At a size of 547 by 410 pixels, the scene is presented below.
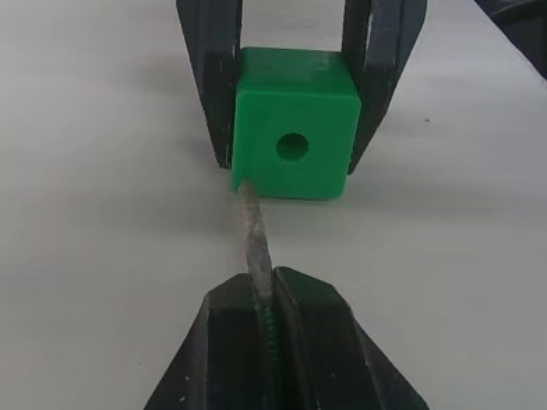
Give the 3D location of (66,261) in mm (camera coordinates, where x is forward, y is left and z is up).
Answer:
(116, 46, -12)

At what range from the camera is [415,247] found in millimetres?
131

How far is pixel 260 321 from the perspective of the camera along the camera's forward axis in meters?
0.077

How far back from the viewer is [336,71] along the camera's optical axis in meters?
0.134

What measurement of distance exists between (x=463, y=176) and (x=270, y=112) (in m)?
0.062

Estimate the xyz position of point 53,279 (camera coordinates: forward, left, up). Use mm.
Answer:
(112, 47, -16)

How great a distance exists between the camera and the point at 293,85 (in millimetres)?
125

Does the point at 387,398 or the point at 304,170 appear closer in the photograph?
the point at 387,398

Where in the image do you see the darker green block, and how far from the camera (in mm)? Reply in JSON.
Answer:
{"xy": [293, 138], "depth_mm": 133}

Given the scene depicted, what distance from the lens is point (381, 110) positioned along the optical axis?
0.134m

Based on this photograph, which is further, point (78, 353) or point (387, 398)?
point (78, 353)

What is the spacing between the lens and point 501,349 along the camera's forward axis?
0.363 feet

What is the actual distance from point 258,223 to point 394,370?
56 mm

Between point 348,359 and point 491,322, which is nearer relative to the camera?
point 348,359

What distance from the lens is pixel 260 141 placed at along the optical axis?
0.420 feet

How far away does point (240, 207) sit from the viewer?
13.1 centimetres

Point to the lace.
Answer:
(254, 233)

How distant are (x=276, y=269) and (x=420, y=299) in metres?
0.038
